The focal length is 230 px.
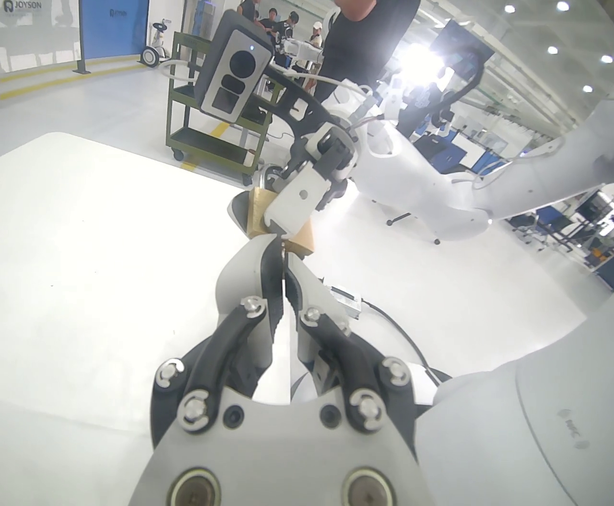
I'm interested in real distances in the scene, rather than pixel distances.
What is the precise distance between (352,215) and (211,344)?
7.505 ft

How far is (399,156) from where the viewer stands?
0.318 meters

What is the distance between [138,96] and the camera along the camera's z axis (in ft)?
7.712

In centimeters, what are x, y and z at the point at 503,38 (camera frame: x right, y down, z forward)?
(333.6, -340.1, 310.2)

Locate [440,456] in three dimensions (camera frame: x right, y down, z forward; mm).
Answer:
(209, 279, 295)

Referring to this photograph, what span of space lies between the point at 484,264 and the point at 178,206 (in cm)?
339.8

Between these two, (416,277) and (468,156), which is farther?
(468,156)

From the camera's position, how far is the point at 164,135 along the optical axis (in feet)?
6.408

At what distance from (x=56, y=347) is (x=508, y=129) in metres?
5.923

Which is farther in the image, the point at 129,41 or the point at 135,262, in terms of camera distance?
the point at 129,41

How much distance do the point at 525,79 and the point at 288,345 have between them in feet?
18.963

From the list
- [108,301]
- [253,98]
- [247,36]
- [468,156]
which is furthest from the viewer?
[468,156]

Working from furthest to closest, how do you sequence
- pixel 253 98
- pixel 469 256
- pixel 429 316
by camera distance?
pixel 469 256 > pixel 429 316 > pixel 253 98

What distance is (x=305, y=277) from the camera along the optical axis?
0.113 meters

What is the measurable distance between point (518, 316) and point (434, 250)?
100.5 cm

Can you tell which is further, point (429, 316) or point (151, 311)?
point (429, 316)

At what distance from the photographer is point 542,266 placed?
137.75 inches

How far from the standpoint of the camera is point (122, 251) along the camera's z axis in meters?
0.350

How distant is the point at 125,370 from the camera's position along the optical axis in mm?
248

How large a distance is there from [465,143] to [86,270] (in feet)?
16.832

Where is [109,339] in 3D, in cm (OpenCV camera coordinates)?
(-21.6, 10.0, 26.3)

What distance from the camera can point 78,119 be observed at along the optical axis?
1.661 meters

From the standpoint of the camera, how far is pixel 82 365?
0.769 feet
